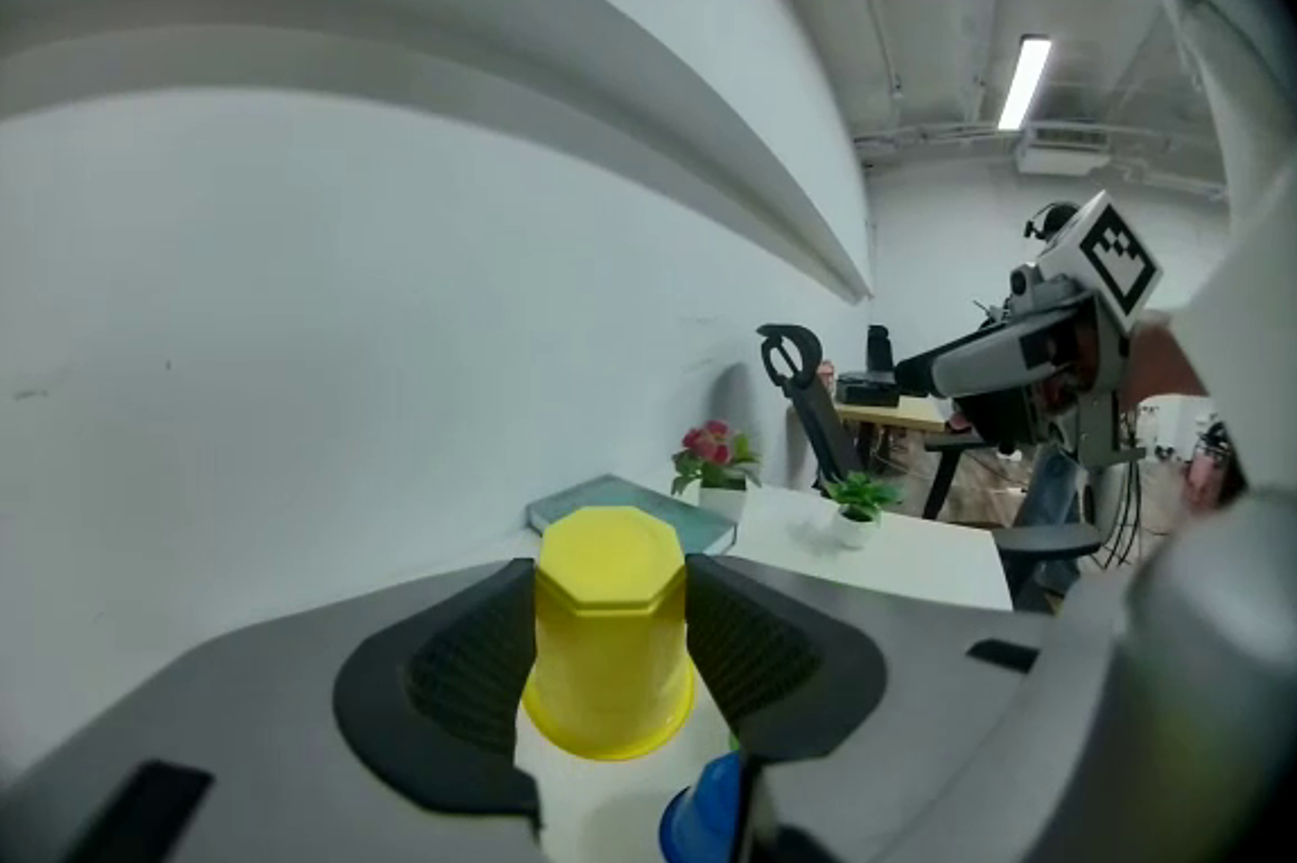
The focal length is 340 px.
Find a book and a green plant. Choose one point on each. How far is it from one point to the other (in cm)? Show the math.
Book: at (706, 532), depth ≈ 40.0 cm
Green plant: at (715, 457), depth ≈ 43.8 cm
Offset across the image ≈ 9.0 cm
Depth offset = 43.8 - 40.0 = 3.8 cm
Distance = √(offset across the image² + depth offset²) = √(9.0² + 3.8²) = 9.8 cm
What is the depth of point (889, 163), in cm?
293.9
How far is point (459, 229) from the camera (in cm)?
37.5
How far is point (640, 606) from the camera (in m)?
0.08
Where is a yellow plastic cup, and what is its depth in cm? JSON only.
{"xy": [608, 690], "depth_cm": 8.9}
